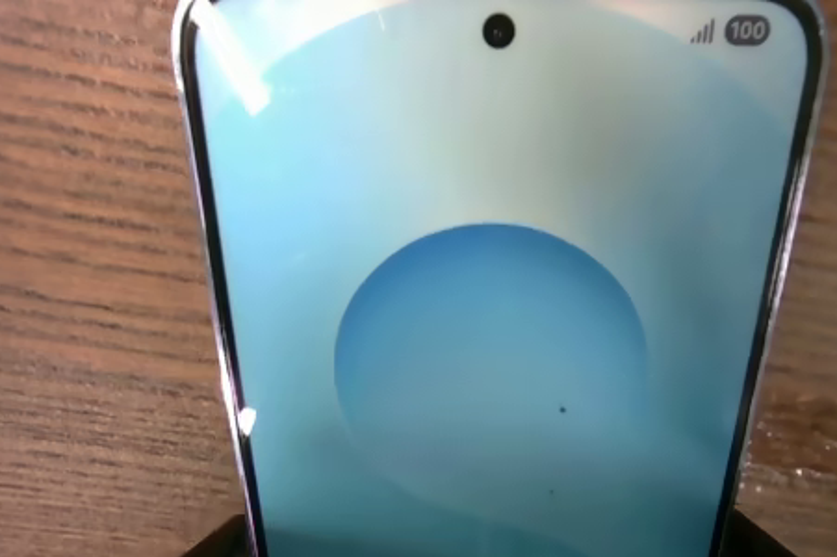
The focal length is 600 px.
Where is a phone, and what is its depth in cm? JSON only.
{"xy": [502, 169], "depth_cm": 6.8}
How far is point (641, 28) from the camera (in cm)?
6.3
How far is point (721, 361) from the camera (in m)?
0.08
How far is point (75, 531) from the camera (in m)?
0.10
